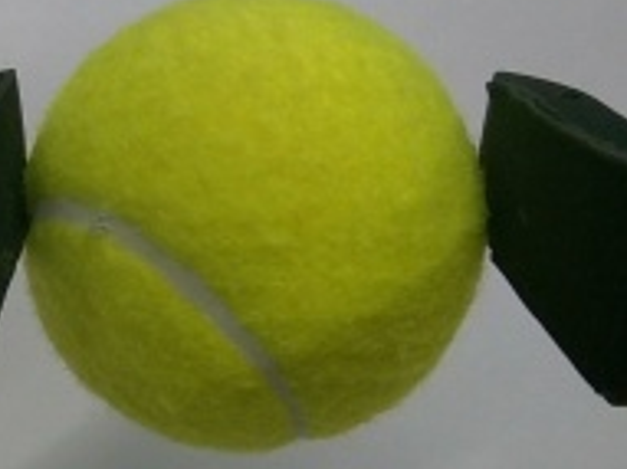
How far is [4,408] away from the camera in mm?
183

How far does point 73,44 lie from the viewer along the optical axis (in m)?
0.247

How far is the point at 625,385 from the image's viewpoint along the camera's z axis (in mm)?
76

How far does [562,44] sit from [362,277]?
265 mm

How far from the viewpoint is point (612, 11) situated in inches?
12.74

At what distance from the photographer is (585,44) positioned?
1.014ft

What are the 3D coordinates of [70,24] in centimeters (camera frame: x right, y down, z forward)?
(-9.0, -7.8, 25.1)

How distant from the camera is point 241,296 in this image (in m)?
0.070

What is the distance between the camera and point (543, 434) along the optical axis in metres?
0.220

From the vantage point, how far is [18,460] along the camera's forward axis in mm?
178

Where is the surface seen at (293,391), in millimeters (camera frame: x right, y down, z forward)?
(-2, 16, 76)

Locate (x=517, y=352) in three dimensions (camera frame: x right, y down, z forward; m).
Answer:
(0.060, 0.035, 0.230)

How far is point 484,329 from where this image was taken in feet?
0.758
